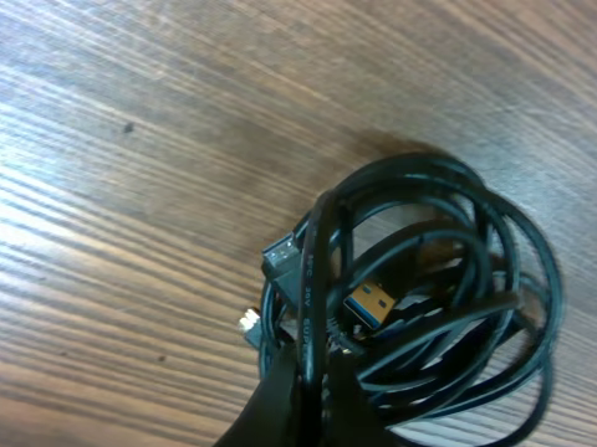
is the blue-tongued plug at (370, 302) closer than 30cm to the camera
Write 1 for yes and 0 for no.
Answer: 1
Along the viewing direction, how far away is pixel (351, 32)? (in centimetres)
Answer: Roughly 13.9cm from the viewpoint.
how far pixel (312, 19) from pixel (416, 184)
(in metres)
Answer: Straight line: 0.070m.
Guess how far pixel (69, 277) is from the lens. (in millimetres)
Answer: Estimated at 170mm.
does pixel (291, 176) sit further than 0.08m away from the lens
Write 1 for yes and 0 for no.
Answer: 1
